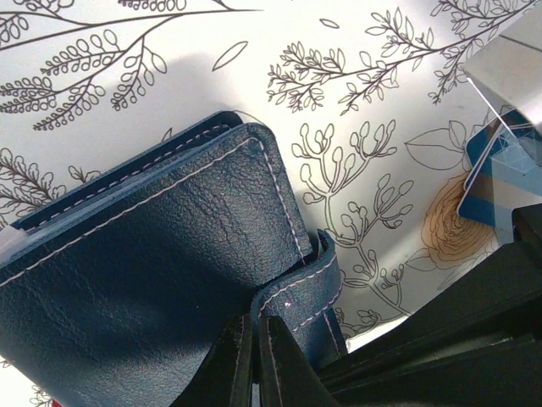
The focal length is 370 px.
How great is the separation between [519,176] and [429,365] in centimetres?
8.3

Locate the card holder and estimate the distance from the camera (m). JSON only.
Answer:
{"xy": [135, 270], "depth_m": 0.083}

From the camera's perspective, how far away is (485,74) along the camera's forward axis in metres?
0.073

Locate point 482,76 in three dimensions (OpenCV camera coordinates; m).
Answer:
(0.041, -0.025, 0.074)

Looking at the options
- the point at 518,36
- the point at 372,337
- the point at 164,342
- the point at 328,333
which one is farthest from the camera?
the point at 372,337

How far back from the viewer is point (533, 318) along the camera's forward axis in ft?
0.320

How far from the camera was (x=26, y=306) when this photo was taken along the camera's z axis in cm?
7.4

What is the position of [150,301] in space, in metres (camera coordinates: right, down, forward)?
(-0.029, 0.024, 0.087)

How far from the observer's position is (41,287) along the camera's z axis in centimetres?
7.4

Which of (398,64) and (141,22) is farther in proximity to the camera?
(398,64)

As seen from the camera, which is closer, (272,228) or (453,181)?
(272,228)

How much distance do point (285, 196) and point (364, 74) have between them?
4.3 cm

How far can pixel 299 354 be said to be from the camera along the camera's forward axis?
2.80 inches

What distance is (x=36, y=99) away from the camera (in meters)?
0.078

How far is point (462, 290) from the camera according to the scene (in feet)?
0.353

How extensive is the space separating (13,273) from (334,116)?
0.088 m

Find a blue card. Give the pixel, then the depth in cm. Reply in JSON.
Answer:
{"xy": [500, 182], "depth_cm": 13.8}

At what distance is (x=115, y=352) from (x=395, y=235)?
9.7 centimetres

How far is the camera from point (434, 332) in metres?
0.104
